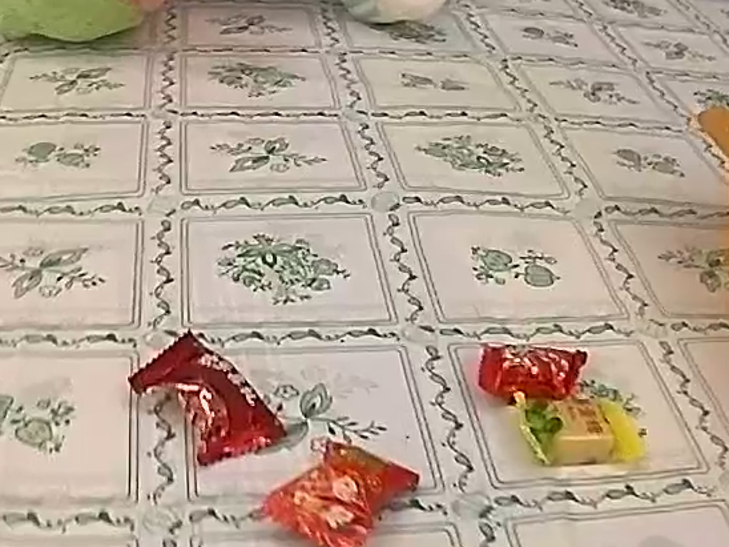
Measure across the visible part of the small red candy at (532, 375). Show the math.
Physical size: about 3.8 cm
Edges: (476, 372), (580, 378)
Apparent size = sqrt((580 - 476)^2 + (378 - 372)^2) = 104 px
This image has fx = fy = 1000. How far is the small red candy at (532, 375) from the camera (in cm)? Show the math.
Depth = focal length * physical size / apparent size = 1000 * 3.8 / 104 = 36.5 cm
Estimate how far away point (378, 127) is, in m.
0.503
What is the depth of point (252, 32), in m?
0.587
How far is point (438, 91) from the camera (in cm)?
54.6
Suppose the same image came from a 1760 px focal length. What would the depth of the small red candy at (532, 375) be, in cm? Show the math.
Depth = focal length * physical size / apparent size = 1760 * 3.8 / 104 = 64.3 cm
